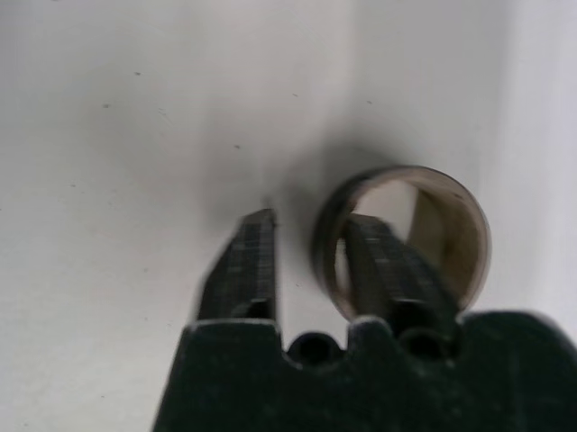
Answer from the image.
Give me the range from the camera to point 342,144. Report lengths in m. Estimated at 0.117 m.
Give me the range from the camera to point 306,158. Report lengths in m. Estimated at 0.115 m.
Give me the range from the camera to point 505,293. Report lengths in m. Estimated at 0.137 m.
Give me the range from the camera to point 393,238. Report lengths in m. Estimated at 0.095 m.
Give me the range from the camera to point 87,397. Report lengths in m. Estimated at 0.110 m.
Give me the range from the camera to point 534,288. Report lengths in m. Estimated at 0.140 m.
